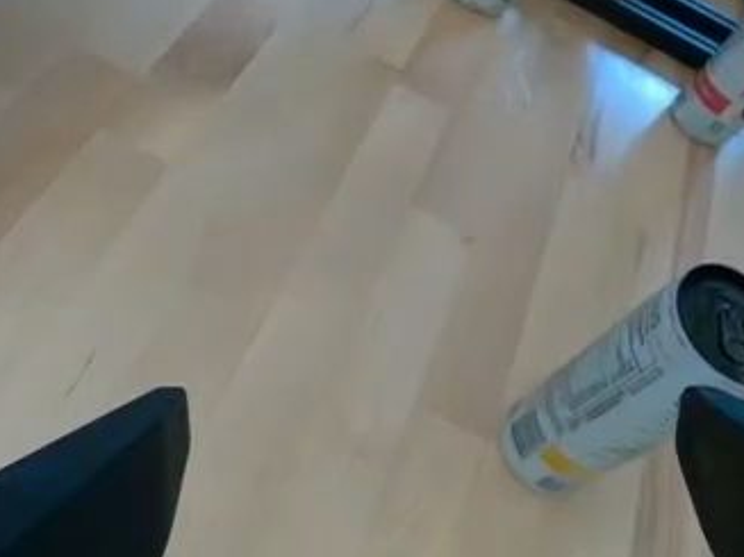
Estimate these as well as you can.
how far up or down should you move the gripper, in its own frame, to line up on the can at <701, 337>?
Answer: down by 0.058 m
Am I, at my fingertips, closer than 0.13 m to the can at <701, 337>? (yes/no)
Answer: no
